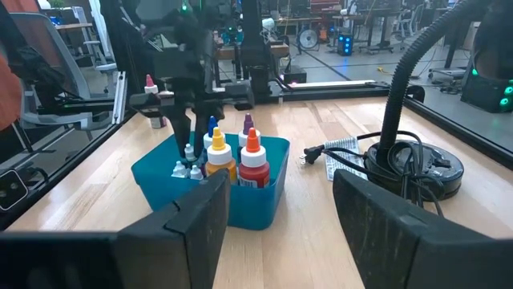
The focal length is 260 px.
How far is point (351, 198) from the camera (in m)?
0.089
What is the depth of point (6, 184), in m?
0.338
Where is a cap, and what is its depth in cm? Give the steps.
Position in the image: (220, 149)
Edges: (209, 147), (229, 145)
Span in the image = sqrt((229 - 209)^2 + (147 - 145)^2) = 20 px
Real span: about 2.3 cm
Distance from the camera = focal length * real span / span in the image = 260 * 2.3 / 20 = 29.9 cm
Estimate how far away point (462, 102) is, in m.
3.076
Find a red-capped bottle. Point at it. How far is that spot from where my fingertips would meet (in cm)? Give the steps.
Where the fingertips would meet: at (283, 189), depth: about 10.9 cm
Red-capped bottle: at (253, 168), depth: about 27.2 cm
Forward = object depth - fingertip depth = 27.2 - 10.9 = 16.3 cm
Right of the fingertips: about -1.5 cm
Down from the fingertips: about 0.5 cm
Straight-line distance = sqrt(forward^2 + right^2 + down^2) = sqrt(16.3^2 + (-1.5)^2 + 0.5^2) = 16.4 cm
